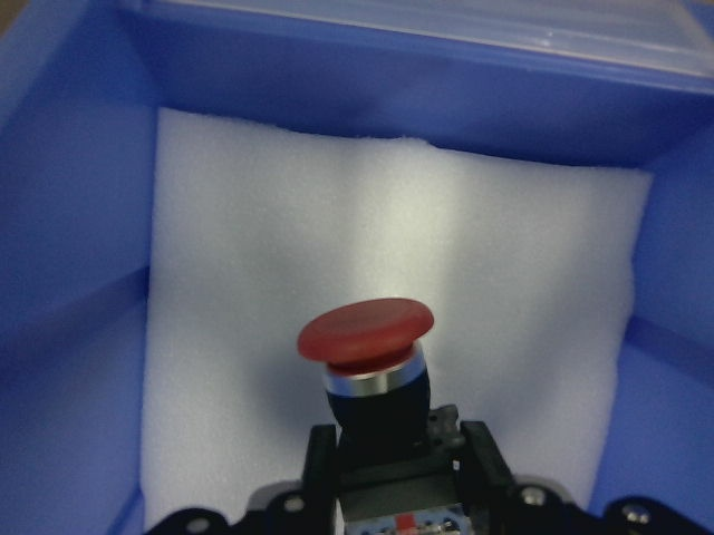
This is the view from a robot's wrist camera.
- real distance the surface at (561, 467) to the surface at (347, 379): 11.5 cm
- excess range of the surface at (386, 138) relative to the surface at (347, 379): 4.6 cm
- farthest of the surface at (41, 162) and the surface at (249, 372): the surface at (249, 372)
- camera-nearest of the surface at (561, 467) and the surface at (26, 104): the surface at (26, 104)
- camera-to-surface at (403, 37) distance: 13.6 cm
